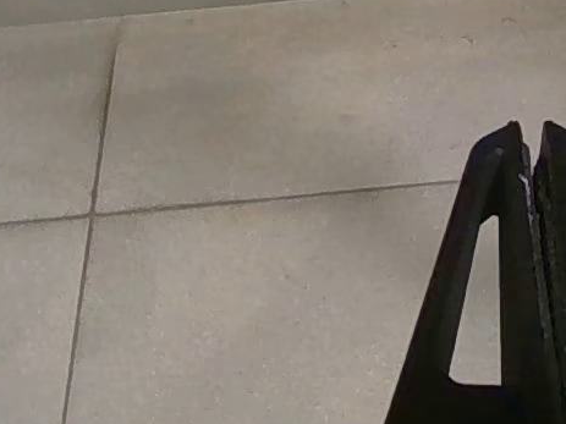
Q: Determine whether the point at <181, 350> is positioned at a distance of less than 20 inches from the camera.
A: No
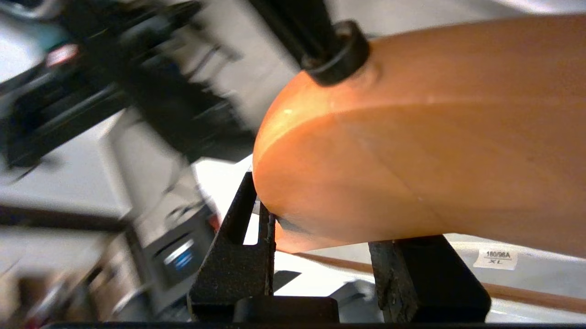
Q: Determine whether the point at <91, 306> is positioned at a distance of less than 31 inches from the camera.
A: No
